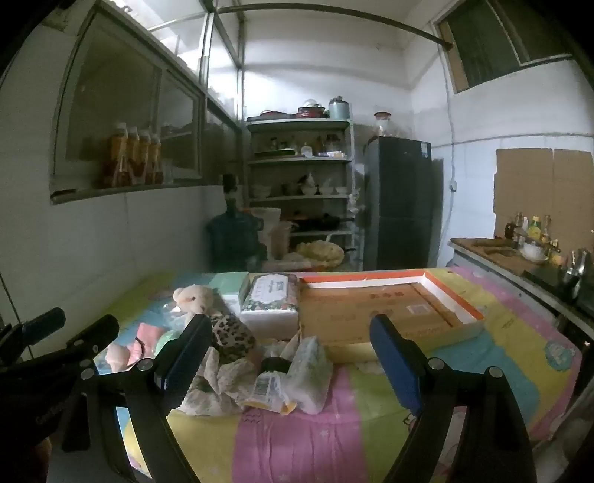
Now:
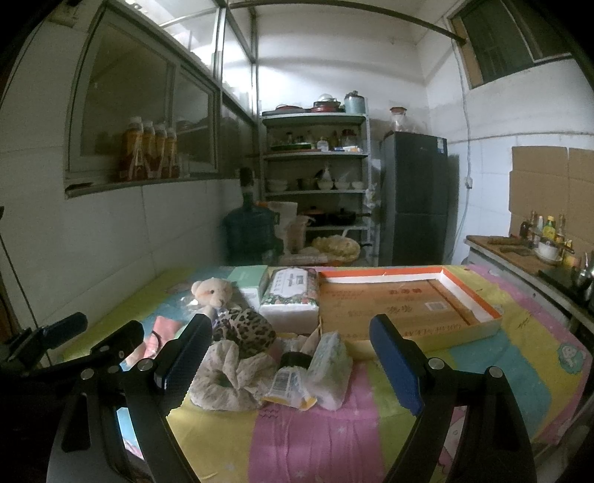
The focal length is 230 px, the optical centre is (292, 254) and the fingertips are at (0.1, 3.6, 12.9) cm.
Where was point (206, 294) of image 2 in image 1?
[187, 301]
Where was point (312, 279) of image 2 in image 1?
[292, 285]
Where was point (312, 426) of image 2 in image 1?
[294, 430]
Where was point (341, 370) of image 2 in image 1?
[320, 374]
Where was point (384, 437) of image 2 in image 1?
[367, 440]
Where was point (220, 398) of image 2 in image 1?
[202, 403]
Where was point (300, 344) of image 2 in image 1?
[280, 349]
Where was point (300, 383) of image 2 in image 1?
[280, 388]
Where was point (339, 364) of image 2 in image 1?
[319, 369]
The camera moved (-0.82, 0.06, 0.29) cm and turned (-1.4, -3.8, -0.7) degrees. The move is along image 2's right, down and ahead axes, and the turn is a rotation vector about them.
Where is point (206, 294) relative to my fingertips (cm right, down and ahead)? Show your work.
Same point in image 1: (187, 301)
Lens distortion: small
Corrected for the turn = (187, 301) rotated by (1.4, 3.8, 0.7) degrees = (205, 293)
Shift in x = 205 - 206 = -1 px, too small to triangulate
Depth: about 30.5 cm
Right of the camera: about -12.1 cm
Down from the camera: about 5.7 cm
From the fingertips = (right, down, depth) - fingertips = (-12.1, 5.7, 30.5) - (0.1, 3.6, 12.9) = (-12.2, 2.1, 17.6) cm
Between the fingers? no
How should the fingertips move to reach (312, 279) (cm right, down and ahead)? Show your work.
Same point in image 1: (292, 285)
Lens distortion: small
Corrected for the turn = (292, 285) rotated by (1.4, 3.8, 0.7) degrees = (307, 279)
Shift in x = 307 - 312 = -5 px, too small to triangulate
Depth: about 38.7 cm
Right of the camera = (x - centre x) * depth / focal length = (312 - 292) * 38.7 / 230 = 3.4 cm
Down from the camera = (y - centre y) * depth / focal length = (279 - 254) * 38.7 / 230 = 4.2 cm
From the fingertips = (right, down, depth) - fingertips = (3.4, 4.2, 38.7) - (0.1, 3.6, 12.9) = (3.3, 0.6, 25.8) cm
Between the fingers? no
